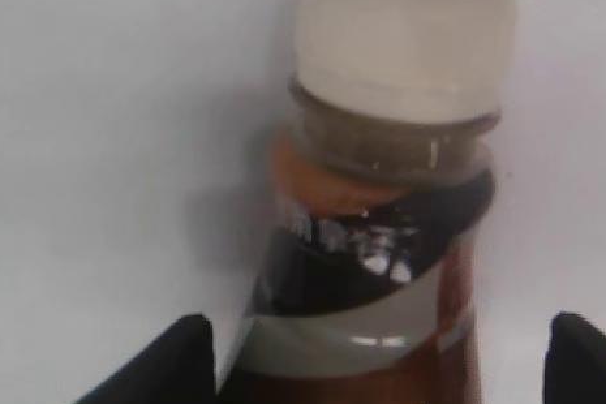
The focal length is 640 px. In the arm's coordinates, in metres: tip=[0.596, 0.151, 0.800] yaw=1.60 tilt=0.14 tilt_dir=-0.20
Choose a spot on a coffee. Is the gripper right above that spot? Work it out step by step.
Coffee: at (369, 291)
Where the gripper would land: (382, 360)
Error right in the picture: about -0.002 m
Error up in the picture: about 0.025 m
Picture right, in the arm's axes = (cos(yaw), sin(yaw)) = (cos(1.60), sin(1.60)) = (-0.029, 1.000)
Picture up, in the arm's axes = (-sin(yaw), cos(yaw)) = (-1.000, -0.029)
Move = error right * picture right + error up * picture up = -0.002 * (-0.029, 1.000) + 0.025 * (-1.000, -0.029) = (-0.025, -0.003) m
New position = tip + move = (0.596, 0.151) + (-0.025, -0.003) = (0.571, 0.148) m
Distance to move = sqrt((-0.025)^2 + (-0.003)^2) = 0.025 m
Lined up (within 0.02 m)? 0.025 >= 0.02, so no
